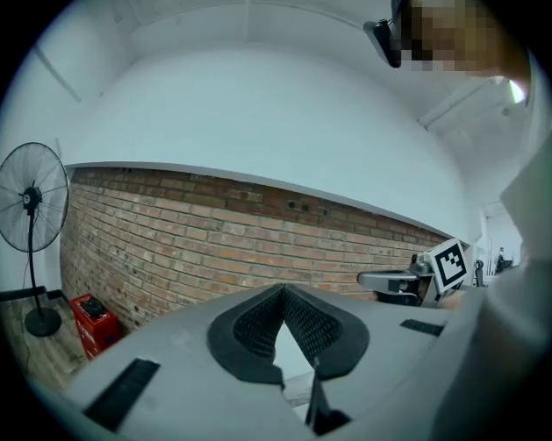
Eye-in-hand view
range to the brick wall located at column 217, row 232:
603 millimetres
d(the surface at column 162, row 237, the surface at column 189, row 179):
332 millimetres
